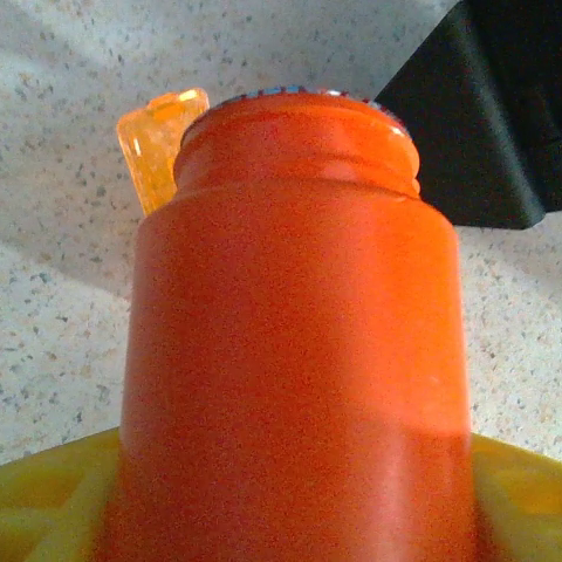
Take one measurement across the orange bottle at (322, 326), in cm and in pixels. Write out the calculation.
True size: about 4.6 cm
Edge pixels: (130, 326), (463, 326)
Apparent size = 463 - 130 = 333 px
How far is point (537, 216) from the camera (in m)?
0.122
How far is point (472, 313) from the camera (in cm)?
20.2
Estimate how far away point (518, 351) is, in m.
0.203
